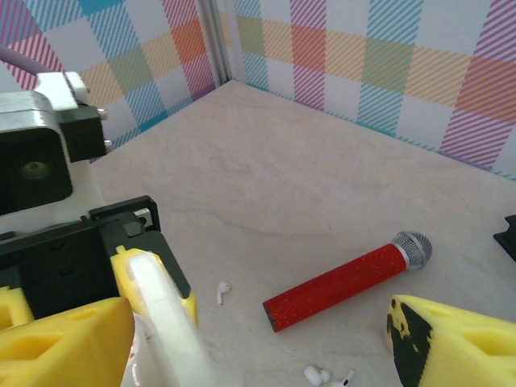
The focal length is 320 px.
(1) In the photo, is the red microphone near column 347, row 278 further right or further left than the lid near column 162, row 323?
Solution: Right
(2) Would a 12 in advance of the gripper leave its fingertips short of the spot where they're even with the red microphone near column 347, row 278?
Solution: Nope
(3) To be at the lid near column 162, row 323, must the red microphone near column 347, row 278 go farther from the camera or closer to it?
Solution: Closer
